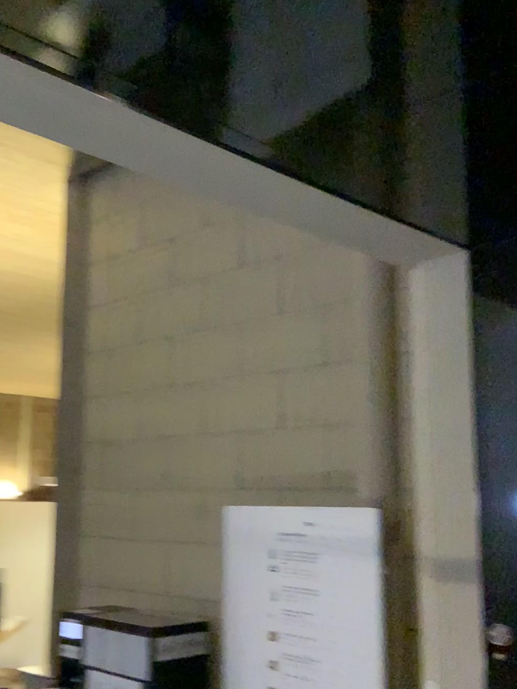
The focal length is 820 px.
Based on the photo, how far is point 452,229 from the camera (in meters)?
3.55

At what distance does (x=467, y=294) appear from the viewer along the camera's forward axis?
347 centimetres

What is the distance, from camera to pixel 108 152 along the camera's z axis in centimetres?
245

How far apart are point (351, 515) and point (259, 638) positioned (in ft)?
3.54

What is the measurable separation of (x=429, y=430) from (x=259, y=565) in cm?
165

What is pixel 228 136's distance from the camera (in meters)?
2.42

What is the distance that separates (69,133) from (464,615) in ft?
7.72

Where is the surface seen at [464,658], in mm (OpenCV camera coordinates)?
(816, 1246, 3240)

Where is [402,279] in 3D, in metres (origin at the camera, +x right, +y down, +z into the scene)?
(0.73, -0.33, 4.24)

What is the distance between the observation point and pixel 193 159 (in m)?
2.52

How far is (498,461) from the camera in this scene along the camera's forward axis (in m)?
3.24

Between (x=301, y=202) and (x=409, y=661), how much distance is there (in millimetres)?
2344

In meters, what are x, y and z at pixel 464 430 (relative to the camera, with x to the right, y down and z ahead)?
(0.84, 0.35, 3.38)

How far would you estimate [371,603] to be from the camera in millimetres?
3933

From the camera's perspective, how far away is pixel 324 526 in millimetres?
4272

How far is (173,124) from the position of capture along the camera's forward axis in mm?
2272
